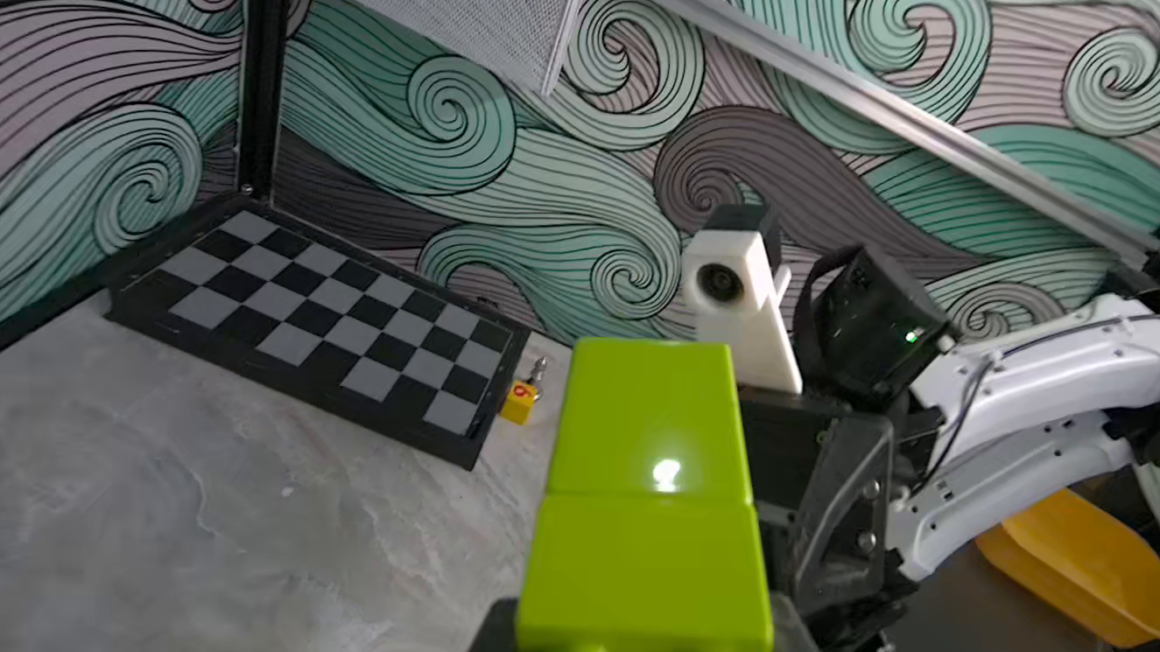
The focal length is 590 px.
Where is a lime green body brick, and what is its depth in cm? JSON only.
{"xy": [623, 599], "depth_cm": 7.8}
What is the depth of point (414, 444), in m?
0.564
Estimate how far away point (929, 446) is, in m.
0.358
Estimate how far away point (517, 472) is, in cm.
59.7
